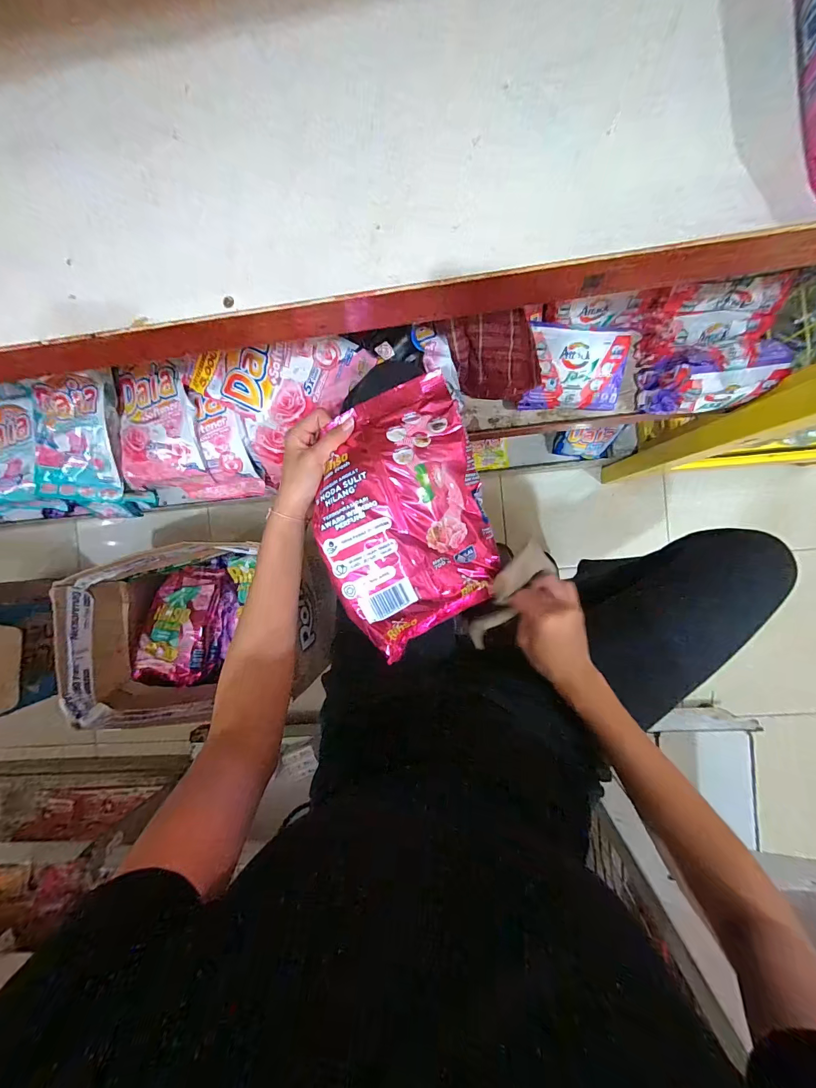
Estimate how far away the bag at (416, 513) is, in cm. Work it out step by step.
Opposite edges: (371, 371), (441, 627)
Physical size ≈ 27.9 cm
Size in the image = sqrt((441 - 371)^2 + (627 - 371)^2) = 265 px
Focal length ≈ 380 px
Depth = focal length * physical size / size in the image = 380 * 27.9 / 265 = 40.0 cm
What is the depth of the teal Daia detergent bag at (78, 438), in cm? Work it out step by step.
Opposite edges: (75, 374), (83, 504)
Physical size ≈ 20.5 cm
Size in the image = sqrt((83 - 75)^2 + (504 - 374)^2) = 130 px
Depth = focal length * physical size / size in the image = 380 * 20.5 / 130 = 59.9 cm
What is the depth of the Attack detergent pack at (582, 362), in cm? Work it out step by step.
Opposite edges: (518, 409), (631, 336)
Physical size ≈ 18.5 cm
Size in the image = sqrt((631 - 518)^2 + (409 - 336)^2) = 135 px
Depth = focal length * physical size / size in the image = 380 * 18.5 / 135 = 52.1 cm
